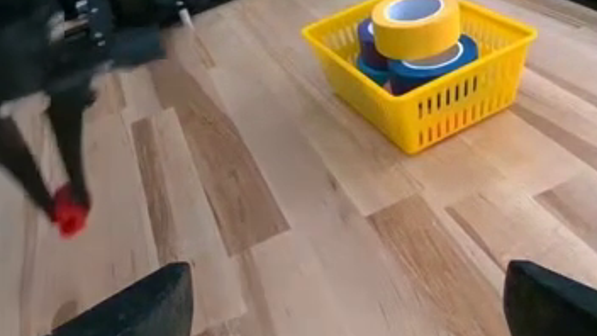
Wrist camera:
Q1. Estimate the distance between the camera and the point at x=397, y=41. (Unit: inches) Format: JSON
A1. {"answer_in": 14.7}

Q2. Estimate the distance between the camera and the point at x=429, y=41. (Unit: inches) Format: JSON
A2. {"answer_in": 14.5}

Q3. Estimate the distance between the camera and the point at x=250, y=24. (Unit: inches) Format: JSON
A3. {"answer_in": 25.3}

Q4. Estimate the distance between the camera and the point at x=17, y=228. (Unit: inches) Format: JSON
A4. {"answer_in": 17.3}

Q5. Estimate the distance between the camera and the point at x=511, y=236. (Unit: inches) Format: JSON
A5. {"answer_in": 11.9}

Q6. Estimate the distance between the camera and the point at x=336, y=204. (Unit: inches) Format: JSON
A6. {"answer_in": 14.3}

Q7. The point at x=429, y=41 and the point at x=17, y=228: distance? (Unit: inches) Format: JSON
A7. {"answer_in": 13.6}

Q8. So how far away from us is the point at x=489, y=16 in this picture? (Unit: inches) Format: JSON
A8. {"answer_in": 15.5}

